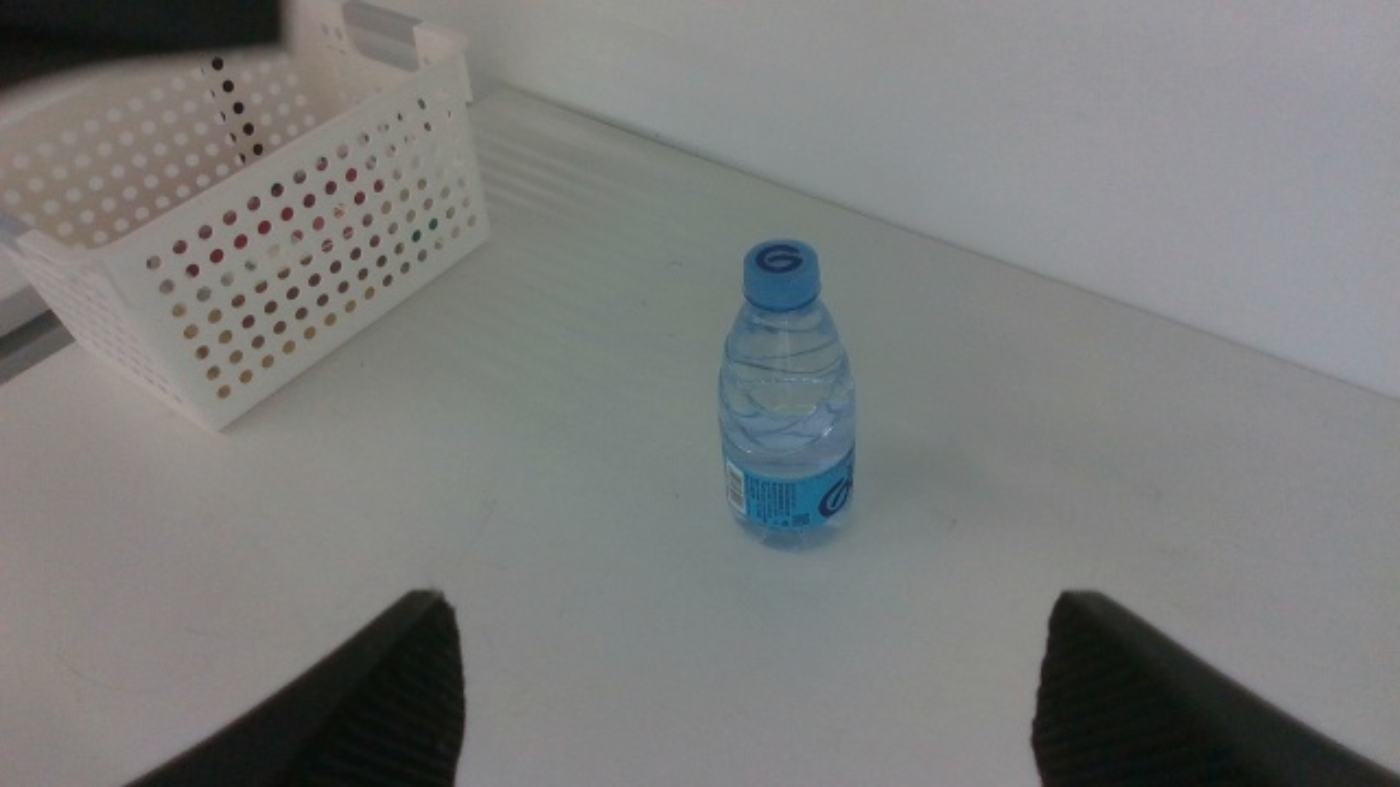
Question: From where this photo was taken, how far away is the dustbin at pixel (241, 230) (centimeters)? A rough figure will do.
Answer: About 53 centimeters.

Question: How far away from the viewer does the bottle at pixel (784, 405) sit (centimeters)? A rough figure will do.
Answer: About 44 centimeters.

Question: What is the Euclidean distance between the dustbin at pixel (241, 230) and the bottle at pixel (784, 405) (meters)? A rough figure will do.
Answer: About 0.31 meters.

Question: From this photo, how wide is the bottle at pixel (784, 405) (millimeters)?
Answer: About 62 millimeters.

